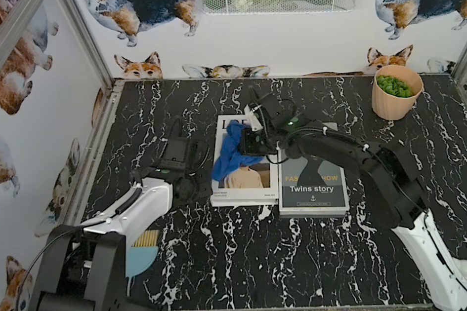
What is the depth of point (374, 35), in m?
1.149
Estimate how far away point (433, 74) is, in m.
1.274
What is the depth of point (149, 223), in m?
0.580
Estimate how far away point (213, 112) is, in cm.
115.0
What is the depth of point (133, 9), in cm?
106.8
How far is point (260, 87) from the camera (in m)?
1.224
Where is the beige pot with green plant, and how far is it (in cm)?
(396, 89), 105.3 cm
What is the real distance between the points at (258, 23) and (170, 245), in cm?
66.5
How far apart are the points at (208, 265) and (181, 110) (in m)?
0.490
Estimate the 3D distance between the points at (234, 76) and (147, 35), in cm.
30.9
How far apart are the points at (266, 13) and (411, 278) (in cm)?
71.6
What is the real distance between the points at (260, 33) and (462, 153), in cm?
68.8
